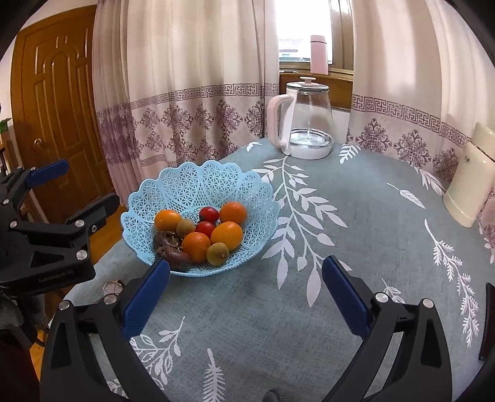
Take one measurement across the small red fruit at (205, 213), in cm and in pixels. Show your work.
True span: about 2.9 cm
Endpoints: (199, 212), (218, 216)
Span in pixels = sqrt((218 - 199)^2 + (216 - 212)^2) = 19 px
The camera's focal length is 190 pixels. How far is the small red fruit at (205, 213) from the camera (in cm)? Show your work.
Distance from the camera = focal length * true span / span in pixels = 190 * 2.9 / 19 = 29.0 cm
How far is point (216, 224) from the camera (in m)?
0.287
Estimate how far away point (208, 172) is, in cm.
33.0
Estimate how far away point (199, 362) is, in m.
0.137
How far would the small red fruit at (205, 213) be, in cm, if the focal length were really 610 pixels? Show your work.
Distance from the camera = focal length * true span / span in pixels = 610 * 2.9 / 19 = 93.1 cm
